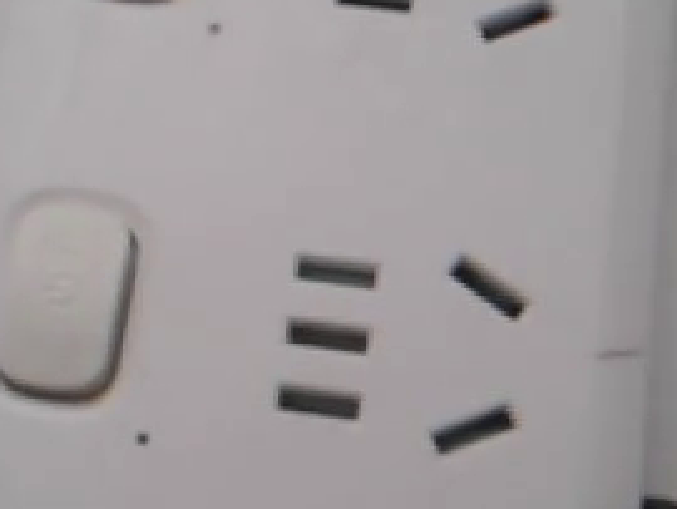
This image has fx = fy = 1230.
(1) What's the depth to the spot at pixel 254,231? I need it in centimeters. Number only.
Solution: 10.9
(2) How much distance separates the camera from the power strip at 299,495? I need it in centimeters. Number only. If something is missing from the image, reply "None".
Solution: 10.2
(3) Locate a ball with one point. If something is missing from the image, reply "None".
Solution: None
